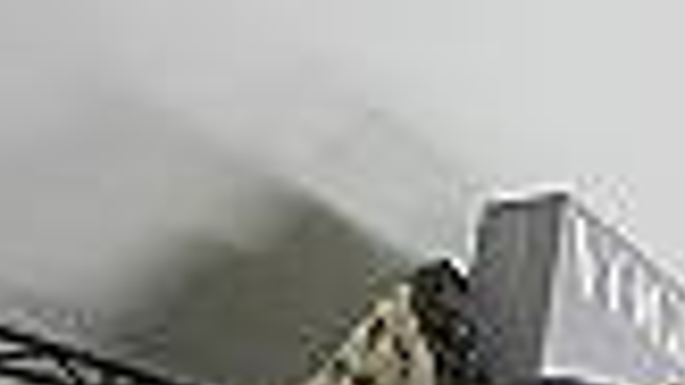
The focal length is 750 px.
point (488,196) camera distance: 49 cm
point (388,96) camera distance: 42 cm
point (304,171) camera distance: 43 cm
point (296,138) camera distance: 42 cm
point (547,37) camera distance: 43 cm
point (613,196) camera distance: 52 cm
